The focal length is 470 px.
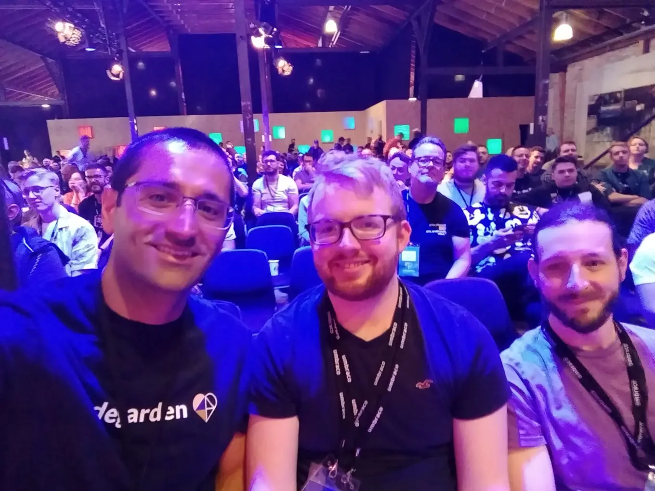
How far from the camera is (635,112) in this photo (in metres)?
9.34

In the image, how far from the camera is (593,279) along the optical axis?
125 centimetres

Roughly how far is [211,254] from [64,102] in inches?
719

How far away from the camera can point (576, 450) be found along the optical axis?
4.05ft

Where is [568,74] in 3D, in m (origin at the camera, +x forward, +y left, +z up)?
(12.27, -6.29, 4.46)

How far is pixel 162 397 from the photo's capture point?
1.10 meters

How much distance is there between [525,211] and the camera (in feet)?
10.6

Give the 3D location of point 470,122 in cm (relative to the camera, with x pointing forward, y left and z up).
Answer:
(1289, -394, 338)

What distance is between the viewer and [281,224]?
4.69m

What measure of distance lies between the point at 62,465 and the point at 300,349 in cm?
58

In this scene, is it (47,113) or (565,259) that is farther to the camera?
(47,113)

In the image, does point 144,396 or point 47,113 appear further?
point 47,113

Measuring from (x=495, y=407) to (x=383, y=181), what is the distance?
64 cm

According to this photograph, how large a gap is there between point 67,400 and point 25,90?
71.0 feet

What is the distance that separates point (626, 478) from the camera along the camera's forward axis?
1217mm

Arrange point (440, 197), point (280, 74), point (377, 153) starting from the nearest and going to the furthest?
point (440, 197)
point (377, 153)
point (280, 74)

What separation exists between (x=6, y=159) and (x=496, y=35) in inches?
678

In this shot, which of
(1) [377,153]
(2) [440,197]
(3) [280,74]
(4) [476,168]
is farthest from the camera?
(3) [280,74]

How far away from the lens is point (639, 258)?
1.83 metres

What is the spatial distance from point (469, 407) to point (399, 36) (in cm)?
1417

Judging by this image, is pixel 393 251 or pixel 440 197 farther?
pixel 440 197

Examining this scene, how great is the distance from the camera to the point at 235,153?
1091 centimetres

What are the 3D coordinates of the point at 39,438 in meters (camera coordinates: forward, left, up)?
(1.02, 0.63, -0.42)
